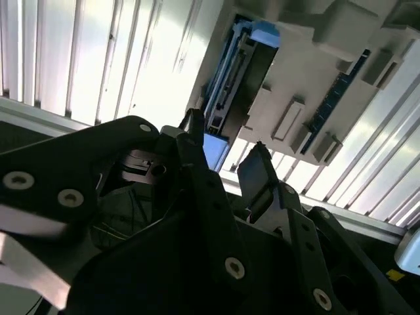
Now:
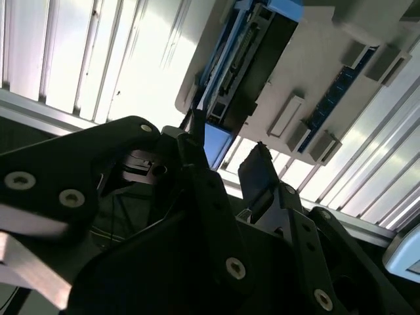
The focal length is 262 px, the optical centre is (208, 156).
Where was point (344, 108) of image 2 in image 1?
[343, 111]
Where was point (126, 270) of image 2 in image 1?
on the gripper
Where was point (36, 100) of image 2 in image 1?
[63, 115]
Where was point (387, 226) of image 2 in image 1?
[397, 223]
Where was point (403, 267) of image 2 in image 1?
[415, 264]
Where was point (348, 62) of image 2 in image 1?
[343, 69]
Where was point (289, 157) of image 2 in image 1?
[294, 159]
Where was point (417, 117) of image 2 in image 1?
[417, 116]
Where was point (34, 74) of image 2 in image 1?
[61, 92]
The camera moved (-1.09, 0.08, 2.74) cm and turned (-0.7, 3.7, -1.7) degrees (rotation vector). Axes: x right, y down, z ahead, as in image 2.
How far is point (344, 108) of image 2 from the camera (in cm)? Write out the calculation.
Match in image 1: (343, 111)
Lens distortion: small
With the camera's turn undone = (343, 111) rotated by (0.7, -3.7, 1.7) degrees = (324, 113)
Shift in x = 324 − 344 = -20 px
Pixels from centre = 324 − 208 = 116 px
Depth = (focal length × move right − pixels from centre × move ahead) ÷ shift = (262 × (-1.09) − 116 × 2.74) ÷ (-20) = (-285.58 − 317.84) ÷ (-20) = -603.42 ÷ (-20) = 30.2 cm
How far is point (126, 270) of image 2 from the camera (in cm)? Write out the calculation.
Match in image 1: it moves with the camera, so can't triangulate
Depth by eye ≈ 6.0 cm
